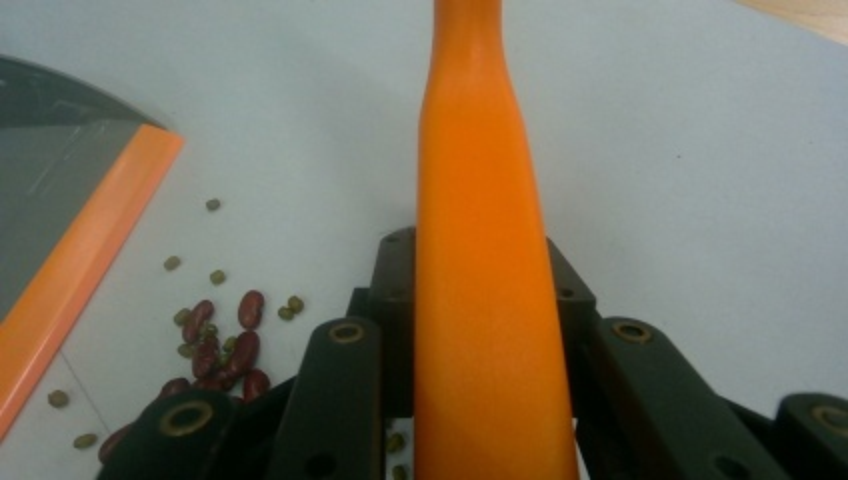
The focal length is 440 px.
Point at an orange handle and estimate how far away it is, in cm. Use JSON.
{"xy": [493, 407], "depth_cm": 6.5}
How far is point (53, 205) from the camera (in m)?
0.166
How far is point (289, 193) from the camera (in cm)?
16.3
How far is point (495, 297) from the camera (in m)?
0.075
